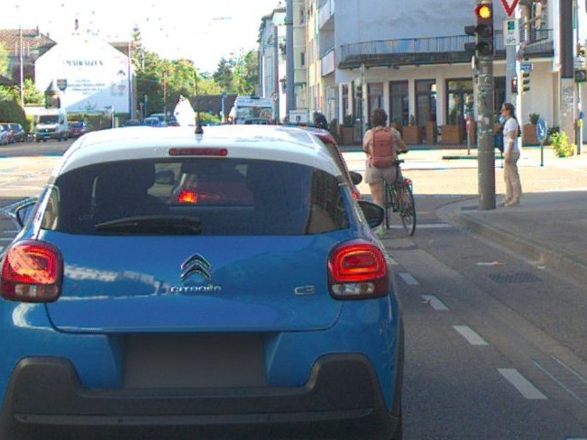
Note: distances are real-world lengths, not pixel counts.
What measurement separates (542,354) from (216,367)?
4.70 meters

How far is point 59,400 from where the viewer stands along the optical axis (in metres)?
5.56

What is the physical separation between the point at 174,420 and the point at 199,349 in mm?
270

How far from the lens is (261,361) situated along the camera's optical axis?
5.63 m

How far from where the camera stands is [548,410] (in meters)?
7.89

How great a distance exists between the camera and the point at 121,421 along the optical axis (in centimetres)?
559

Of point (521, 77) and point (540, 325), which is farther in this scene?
point (521, 77)

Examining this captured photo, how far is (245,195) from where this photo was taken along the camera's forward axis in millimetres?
5727

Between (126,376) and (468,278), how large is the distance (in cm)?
939

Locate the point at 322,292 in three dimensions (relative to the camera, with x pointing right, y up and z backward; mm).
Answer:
(111, -266, -5643)

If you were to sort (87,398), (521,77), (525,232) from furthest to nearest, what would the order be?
(521,77) > (525,232) > (87,398)

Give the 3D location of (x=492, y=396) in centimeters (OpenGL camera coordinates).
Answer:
(113, -95, -830)

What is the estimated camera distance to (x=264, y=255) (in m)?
5.66

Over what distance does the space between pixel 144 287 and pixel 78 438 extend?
1.93 ft

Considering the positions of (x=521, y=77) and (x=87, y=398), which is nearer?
(x=87, y=398)

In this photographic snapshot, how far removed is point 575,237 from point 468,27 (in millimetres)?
57986

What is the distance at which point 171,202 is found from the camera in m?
6.13

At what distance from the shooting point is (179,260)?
18.4ft

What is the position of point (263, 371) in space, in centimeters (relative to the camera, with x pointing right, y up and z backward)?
(-11, -54, -554)

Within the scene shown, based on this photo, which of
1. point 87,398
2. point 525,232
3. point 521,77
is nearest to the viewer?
point 87,398

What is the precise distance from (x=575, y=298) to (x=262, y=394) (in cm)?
722

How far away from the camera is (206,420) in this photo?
558cm
